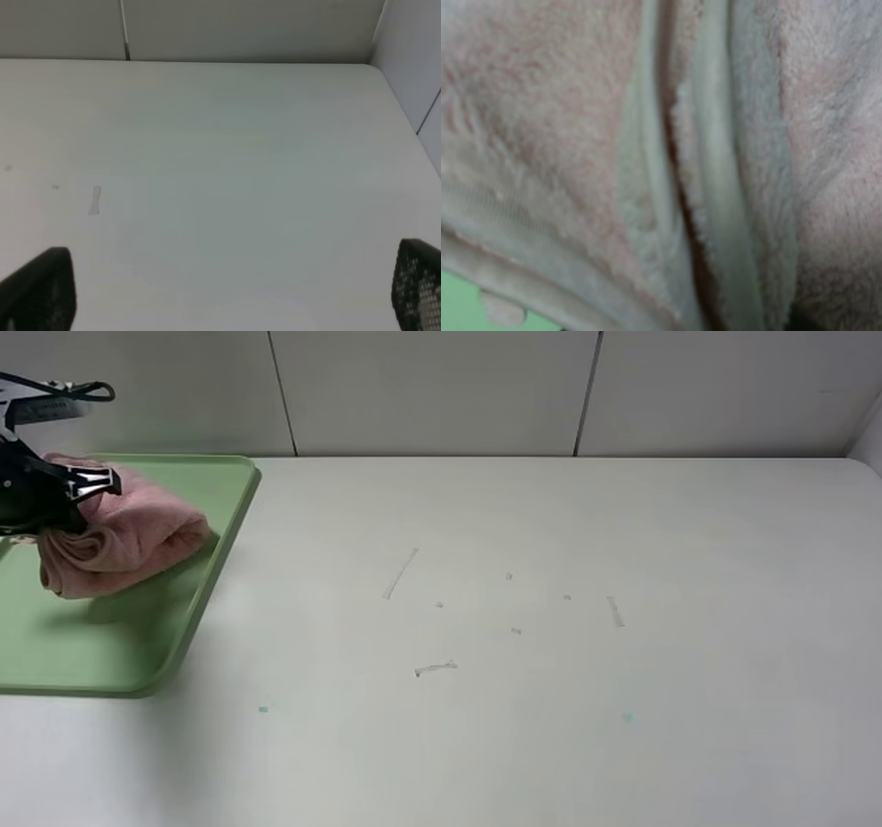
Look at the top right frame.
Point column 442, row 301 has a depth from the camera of 17 cm.
